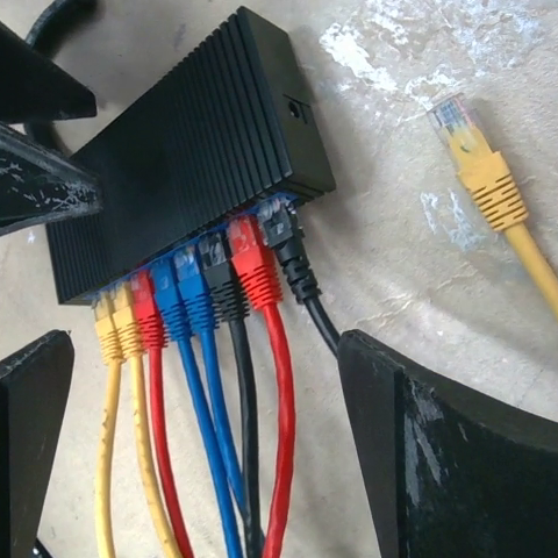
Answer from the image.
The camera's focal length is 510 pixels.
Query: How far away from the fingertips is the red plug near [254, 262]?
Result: 50 mm
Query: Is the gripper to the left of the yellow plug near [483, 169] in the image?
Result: Yes
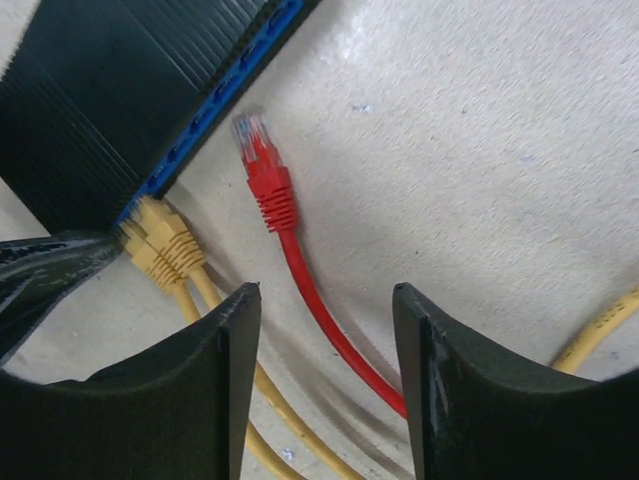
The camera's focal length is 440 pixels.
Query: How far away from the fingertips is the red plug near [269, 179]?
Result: 55 mm
